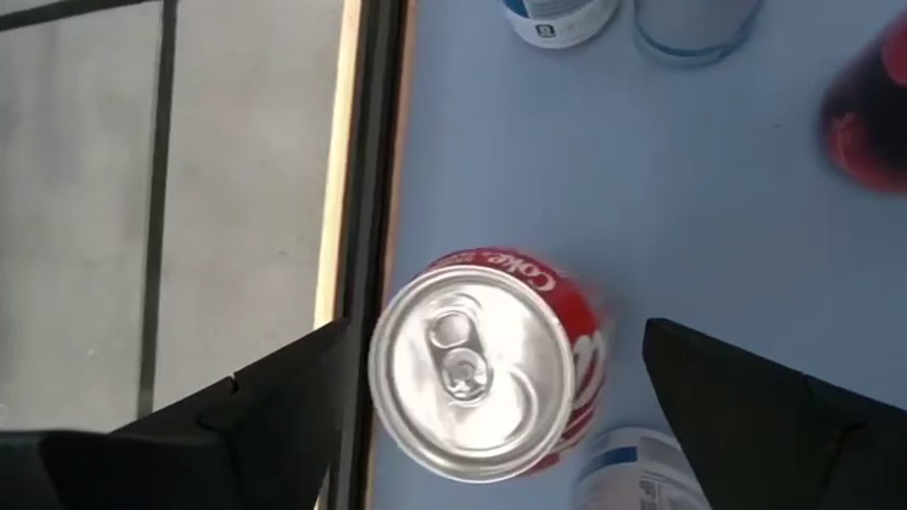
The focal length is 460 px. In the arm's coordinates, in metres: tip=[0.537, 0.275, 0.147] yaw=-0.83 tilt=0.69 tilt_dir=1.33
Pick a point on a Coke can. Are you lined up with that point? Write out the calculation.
Coke can: at (482, 371)
Spot straight below the gripper: (499, 336)
Error right in the image ≈ -0.002 m
Error up in the image ≈ -0.009 m
Image right, in the arm's axes = (cos(yaw), sin(yaw)) = (cos(-0.83), sin(-0.83)) = (0.675, -0.738)
Image up, in the arm's axes = (-sin(yaw), cos(yaw)) = (0.738, 0.675)
Move = error right · image right + error up · image up = -0.002 · (0.675, -0.738) + (-0.009) · (0.738, 0.675) = (-0.008, -0.005) m
Target = tip + move = (0.537, 0.275) + (-0.008, -0.005) = (0.529, 0.270) m
Distance to move = √((-0.008)² + (-0.005)²) = 0.009 m
Lined up (within 0.02 m)? 0.009 < 0.02, so yes
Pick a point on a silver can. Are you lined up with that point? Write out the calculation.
Silver can: at (638, 475)
Spot straight below the gripper: (499, 336)
Error right in the image ≈ 0.023 m
Error up in the image ≈ -0.044 m
Image right, in the arm's axes = (cos(yaw), sin(yaw)) = (cos(-0.83), sin(-0.83)) = (0.675, -0.738)
Image up, in the arm's axes = (-sin(yaw), cos(yaw)) = (0.738, 0.675)
Move = error right · image right + error up · image up = 0.023 · (0.675, -0.738) + (-0.044) · (0.738, 0.675) = (-0.017, -0.047) m
Target = tip + move = (0.537, 0.275) + (-0.017, -0.047) = (0.520, 0.228) m
Distance to move = √((-0.017)² + (-0.047)²) = 0.050 m
Lined up (within 0.02 m)? 0.050 ≥ 0.02, so no
